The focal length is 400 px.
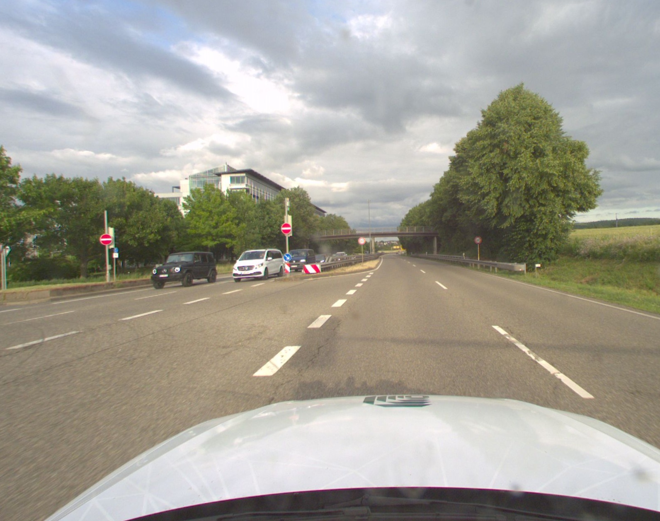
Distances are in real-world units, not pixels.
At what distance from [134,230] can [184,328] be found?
35.6 m

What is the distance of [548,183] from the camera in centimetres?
2296

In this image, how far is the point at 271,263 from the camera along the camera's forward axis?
25.9 meters

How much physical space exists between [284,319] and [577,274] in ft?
56.2

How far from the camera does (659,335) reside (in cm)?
612

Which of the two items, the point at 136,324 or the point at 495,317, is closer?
the point at 495,317

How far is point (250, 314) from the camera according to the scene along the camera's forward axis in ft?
33.7

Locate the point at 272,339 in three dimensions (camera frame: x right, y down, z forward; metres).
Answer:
(-0.94, 1.36, 7.35)

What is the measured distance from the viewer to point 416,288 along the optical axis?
15.9 metres

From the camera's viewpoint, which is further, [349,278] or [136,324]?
[349,278]

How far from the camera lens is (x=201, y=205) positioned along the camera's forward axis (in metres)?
61.3

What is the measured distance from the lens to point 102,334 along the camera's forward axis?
9010mm

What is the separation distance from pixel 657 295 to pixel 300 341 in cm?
1233

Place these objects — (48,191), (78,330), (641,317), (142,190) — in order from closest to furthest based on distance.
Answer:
(641,317) < (78,330) < (48,191) < (142,190)

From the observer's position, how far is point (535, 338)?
249 inches

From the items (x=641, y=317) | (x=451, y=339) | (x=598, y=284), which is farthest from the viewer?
(x=598, y=284)

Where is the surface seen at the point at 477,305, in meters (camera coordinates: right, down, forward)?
(4.02, 1.19, 10.46)

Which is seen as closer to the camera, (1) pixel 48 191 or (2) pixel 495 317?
(2) pixel 495 317

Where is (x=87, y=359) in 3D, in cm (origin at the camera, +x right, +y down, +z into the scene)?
(-353, 143, 670)

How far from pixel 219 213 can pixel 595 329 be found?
58.6 meters

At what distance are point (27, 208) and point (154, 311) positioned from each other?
29691 millimetres

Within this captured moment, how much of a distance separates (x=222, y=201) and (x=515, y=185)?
4838 cm

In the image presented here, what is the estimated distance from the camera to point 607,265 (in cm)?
1779
